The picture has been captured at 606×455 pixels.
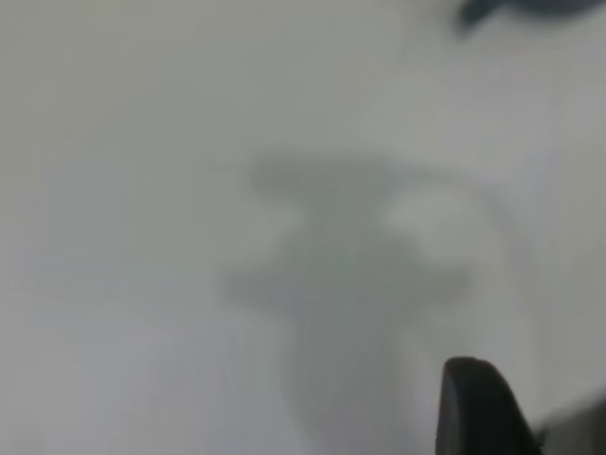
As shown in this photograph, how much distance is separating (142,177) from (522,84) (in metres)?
0.270

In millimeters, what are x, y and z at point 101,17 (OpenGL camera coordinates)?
(-142, 149, -531)

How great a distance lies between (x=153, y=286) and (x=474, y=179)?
239 mm

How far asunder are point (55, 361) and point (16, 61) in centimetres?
21.9

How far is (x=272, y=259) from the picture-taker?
0.529 metres

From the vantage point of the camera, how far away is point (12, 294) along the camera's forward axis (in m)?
0.547

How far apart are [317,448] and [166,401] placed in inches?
4.50

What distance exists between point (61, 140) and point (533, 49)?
13.12 inches

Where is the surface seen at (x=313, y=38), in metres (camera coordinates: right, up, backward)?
(0.007, 0.131, -0.519)

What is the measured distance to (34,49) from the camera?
536 mm

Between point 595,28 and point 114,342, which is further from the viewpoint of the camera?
point 114,342

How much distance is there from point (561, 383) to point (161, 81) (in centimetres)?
34.8

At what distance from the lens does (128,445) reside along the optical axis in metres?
0.545

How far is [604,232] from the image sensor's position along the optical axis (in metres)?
0.509

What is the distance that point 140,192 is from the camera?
535 millimetres

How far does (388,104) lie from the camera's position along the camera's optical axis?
0.517 m

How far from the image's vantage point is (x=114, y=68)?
1.746 feet

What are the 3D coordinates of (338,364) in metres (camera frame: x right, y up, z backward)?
(0.025, -0.097, -0.529)

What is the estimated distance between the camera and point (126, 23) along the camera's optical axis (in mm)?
530
